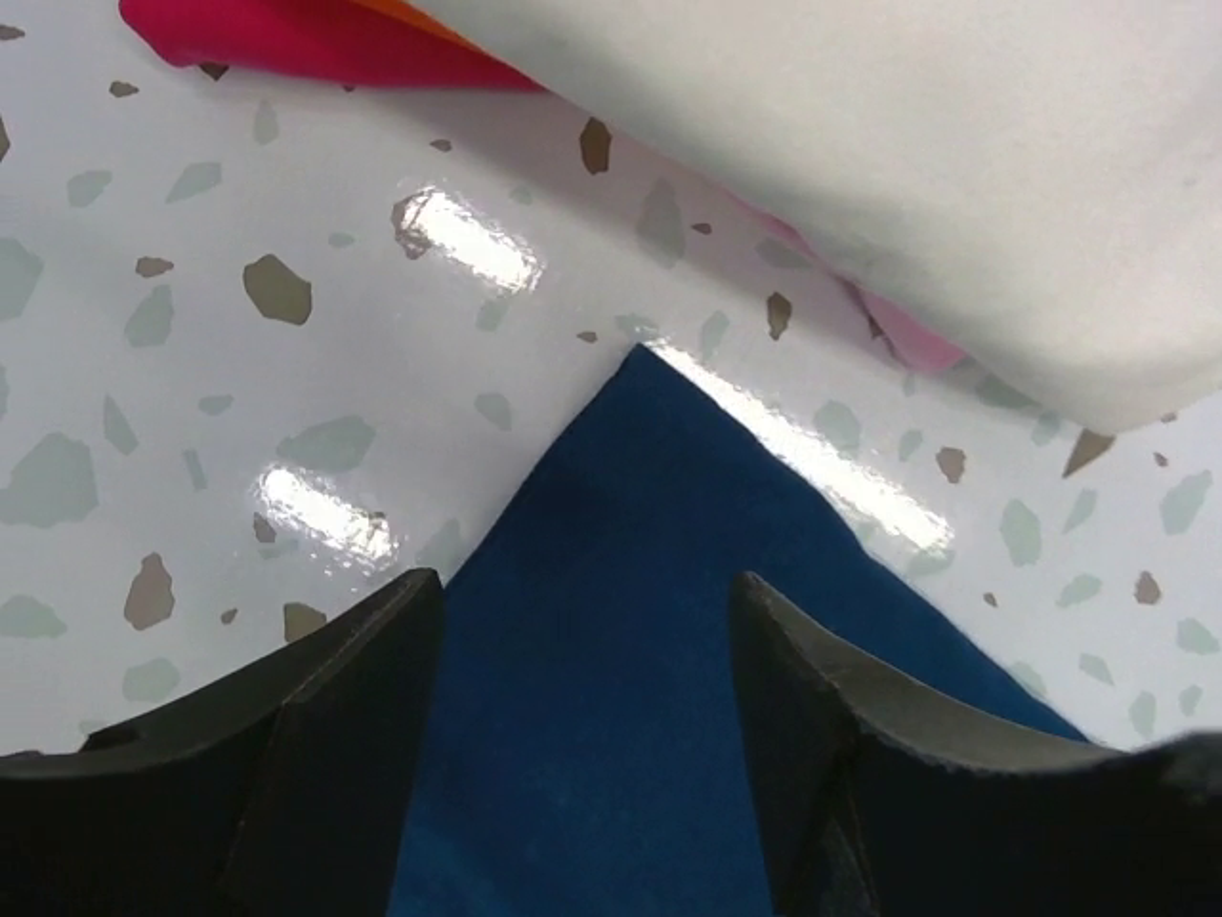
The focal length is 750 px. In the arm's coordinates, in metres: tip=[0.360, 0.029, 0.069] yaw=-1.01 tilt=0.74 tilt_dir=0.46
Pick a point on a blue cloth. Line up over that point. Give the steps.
Blue cloth: pixel (583, 791)
Where the gripper would land: (571, 532)
Gap right in the picture ≈ 0.003 m
Gap up in the picture ≈ -0.076 m
Picture right, in the arm's axes = (cos(yaw), sin(yaw)) = (cos(-1.01), sin(-1.01)) = (0.532, -0.847)
Picture up, in the arm's axes = (-sin(yaw), cos(yaw)) = (0.847, 0.532)
Move = gap right × picture right + gap up × picture up = 0.003 × (0.532, -0.847) + (-0.076) × (0.847, 0.532) = (-0.063, -0.043) m
Target = tip + move = (0.360, 0.029) + (-0.063, -0.043) = (0.297, -0.014) m
Length of the move = √((-0.063)² + (-0.043)²) = 0.076 m
Lined up already (within 0.02 m)? 0.076 ≥ 0.02, so no
